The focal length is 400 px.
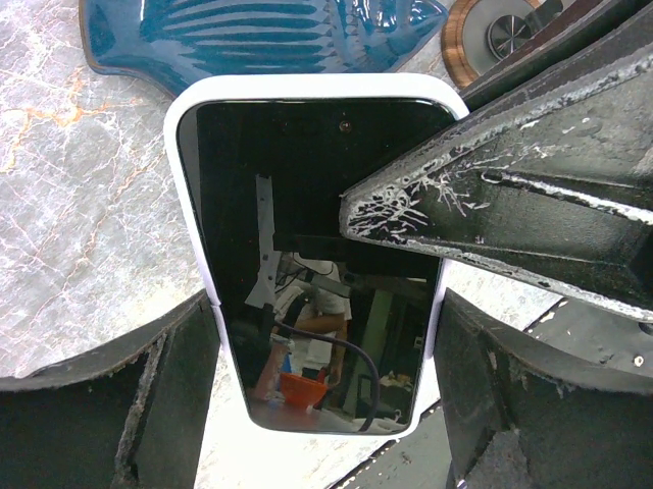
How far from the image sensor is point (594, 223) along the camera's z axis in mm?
93

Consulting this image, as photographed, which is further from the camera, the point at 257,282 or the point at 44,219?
the point at 44,219

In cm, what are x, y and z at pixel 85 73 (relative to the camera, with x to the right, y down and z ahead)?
(-15.2, -10.6, 24.4)

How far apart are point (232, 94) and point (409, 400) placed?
122 millimetres

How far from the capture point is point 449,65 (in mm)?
288

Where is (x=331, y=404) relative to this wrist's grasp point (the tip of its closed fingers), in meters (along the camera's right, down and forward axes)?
(0.001, 0.042, 0.003)

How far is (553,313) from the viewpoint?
0.31 metres

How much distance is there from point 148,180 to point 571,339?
0.33 metres

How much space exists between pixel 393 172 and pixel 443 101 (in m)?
0.02

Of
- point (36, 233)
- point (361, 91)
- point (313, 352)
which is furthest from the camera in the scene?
point (36, 233)

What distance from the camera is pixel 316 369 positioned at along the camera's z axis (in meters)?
0.14

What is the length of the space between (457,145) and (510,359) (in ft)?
0.15

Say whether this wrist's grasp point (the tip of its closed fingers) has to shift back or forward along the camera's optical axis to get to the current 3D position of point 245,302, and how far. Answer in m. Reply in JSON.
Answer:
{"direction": "back", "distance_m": 0.021}

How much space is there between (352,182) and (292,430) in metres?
0.11

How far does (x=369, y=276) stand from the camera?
0.12m

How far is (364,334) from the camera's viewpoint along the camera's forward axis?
0.441ft

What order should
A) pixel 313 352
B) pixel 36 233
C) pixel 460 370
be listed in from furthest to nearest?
pixel 36 233, pixel 313 352, pixel 460 370

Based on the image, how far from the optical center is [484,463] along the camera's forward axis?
0.09 meters

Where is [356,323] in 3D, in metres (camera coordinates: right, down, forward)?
(0.008, 0.026, 0.132)

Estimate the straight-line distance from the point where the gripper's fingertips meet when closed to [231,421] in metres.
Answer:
0.16

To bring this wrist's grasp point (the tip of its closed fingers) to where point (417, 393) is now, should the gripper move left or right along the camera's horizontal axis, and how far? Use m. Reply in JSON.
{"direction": "right", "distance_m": 0.033}

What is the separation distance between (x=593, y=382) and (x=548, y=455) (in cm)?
1.5

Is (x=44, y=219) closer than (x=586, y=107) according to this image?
No

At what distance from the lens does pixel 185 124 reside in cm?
9.5

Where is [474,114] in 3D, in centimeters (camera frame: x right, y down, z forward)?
(3.2, -3.0, 9.0)

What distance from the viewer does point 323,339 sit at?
0.448ft

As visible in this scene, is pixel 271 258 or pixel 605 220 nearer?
pixel 605 220
